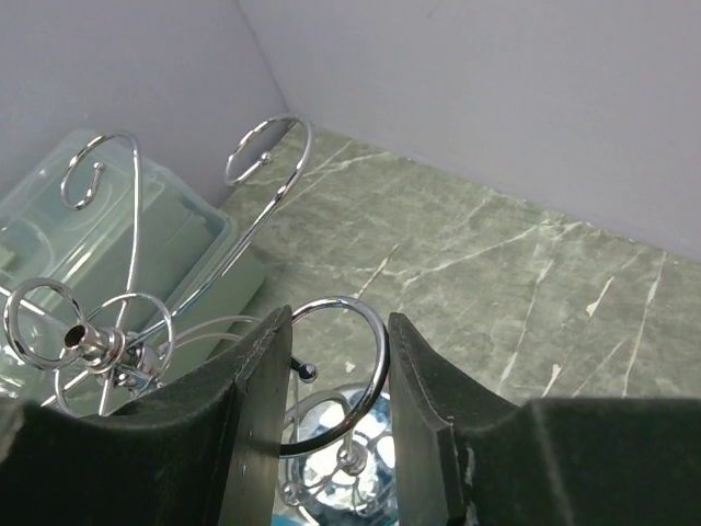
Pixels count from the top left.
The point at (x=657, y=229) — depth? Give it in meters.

Looks like 0.457 m.

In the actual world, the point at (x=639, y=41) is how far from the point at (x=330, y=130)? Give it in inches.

Approximately 17.8 in.

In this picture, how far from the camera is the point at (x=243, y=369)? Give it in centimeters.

I'd estimate 9.6 cm.

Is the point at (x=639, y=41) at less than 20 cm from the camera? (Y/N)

N

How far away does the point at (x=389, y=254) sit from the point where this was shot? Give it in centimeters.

Roughly 57.0 cm.

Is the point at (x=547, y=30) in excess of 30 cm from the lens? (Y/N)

Y

